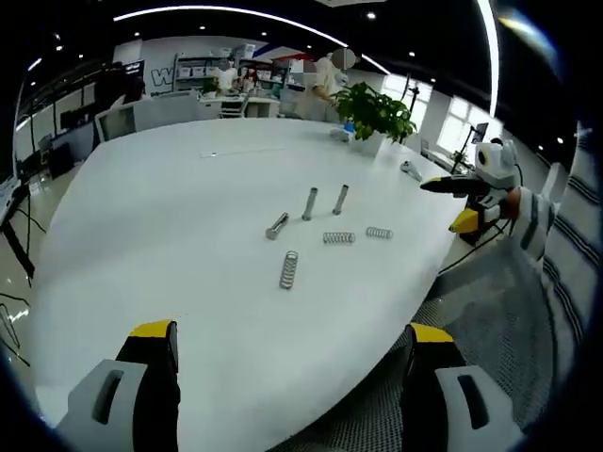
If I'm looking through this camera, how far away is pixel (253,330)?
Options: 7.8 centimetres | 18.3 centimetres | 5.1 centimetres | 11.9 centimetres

18.3 centimetres

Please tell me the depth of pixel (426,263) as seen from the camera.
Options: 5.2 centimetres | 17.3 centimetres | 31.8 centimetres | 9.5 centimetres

31.8 centimetres

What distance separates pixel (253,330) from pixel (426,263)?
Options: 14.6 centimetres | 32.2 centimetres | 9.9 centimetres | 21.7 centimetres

32.2 centimetres

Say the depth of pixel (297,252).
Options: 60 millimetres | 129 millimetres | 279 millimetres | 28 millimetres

279 millimetres

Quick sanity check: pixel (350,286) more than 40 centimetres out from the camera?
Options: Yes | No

No

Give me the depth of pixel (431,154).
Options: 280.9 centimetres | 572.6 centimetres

280.9 centimetres

